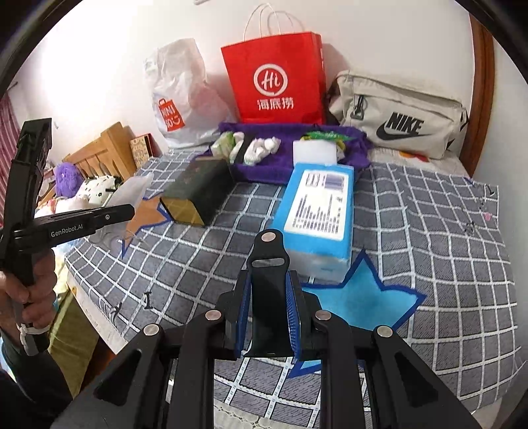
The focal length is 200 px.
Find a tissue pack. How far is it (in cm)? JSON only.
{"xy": [314, 216], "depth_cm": 22.3}
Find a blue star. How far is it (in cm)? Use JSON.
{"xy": [360, 300], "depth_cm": 20.1}
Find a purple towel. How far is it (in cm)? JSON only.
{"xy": [276, 169], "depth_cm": 33.7}
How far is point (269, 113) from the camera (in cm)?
47.5
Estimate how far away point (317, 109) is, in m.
0.43
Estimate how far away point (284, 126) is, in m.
0.47
